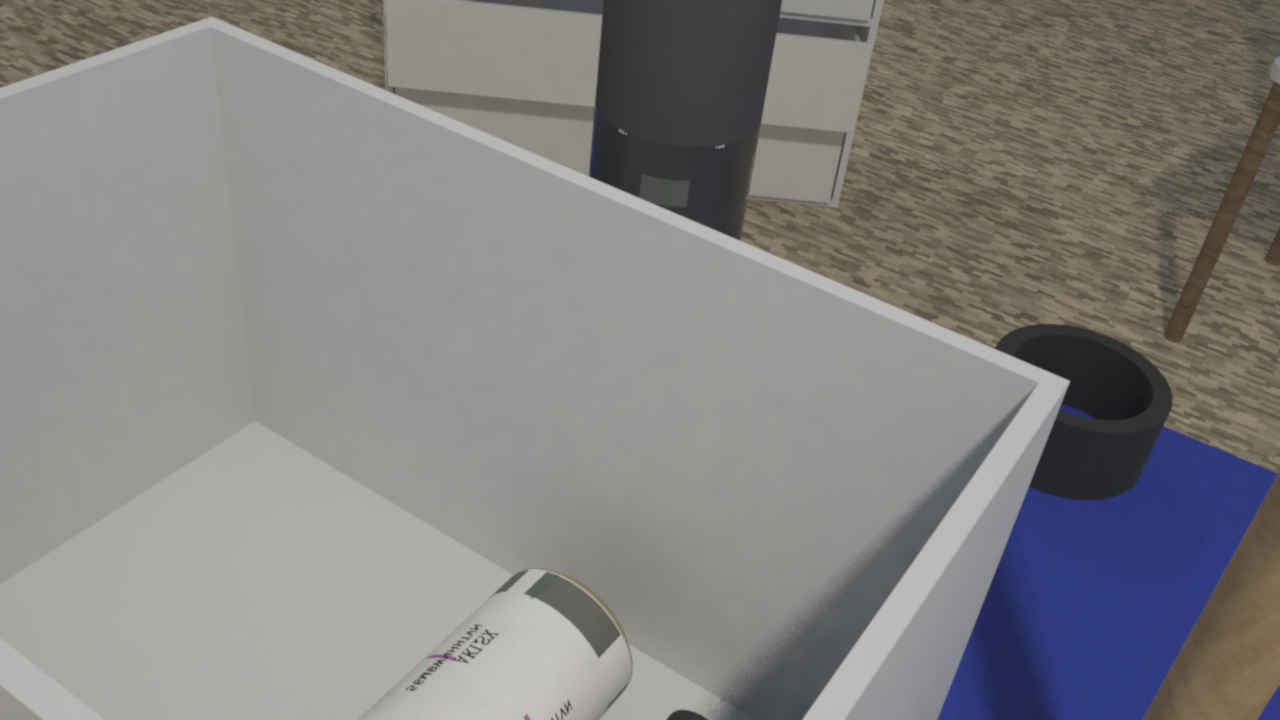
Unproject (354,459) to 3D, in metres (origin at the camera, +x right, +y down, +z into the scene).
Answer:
(-0.141, 0.049, 0.617)

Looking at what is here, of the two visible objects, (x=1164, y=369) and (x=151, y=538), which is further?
(x=1164, y=369)

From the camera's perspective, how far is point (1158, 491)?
685 millimetres

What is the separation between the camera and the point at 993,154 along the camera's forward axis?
2.417 metres

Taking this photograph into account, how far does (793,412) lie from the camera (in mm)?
441

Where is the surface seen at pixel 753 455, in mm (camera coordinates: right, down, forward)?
(42, 35, 461)

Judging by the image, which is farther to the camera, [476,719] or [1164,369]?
[1164,369]

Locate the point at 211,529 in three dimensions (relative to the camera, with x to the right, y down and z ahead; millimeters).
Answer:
(-203, 80, 590)

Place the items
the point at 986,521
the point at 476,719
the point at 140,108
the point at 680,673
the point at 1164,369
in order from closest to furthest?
the point at 986,521
the point at 476,719
the point at 140,108
the point at 680,673
the point at 1164,369

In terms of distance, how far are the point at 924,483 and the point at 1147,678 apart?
23.4 cm

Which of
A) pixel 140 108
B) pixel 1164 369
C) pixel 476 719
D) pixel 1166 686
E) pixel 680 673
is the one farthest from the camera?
pixel 1164 369

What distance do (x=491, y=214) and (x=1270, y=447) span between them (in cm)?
160.7

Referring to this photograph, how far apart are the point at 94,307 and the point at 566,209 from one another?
0.729 ft

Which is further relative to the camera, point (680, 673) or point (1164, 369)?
point (1164, 369)

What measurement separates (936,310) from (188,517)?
1.533m

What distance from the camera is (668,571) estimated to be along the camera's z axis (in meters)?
0.520

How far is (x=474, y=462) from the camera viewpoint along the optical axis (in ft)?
1.842

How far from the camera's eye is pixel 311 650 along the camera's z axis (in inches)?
21.25

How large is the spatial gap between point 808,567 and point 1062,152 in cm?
218.1

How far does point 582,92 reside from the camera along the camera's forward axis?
1.990 meters

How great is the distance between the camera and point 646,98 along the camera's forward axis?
609 millimetres

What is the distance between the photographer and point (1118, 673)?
1.898ft

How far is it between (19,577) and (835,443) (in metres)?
0.372
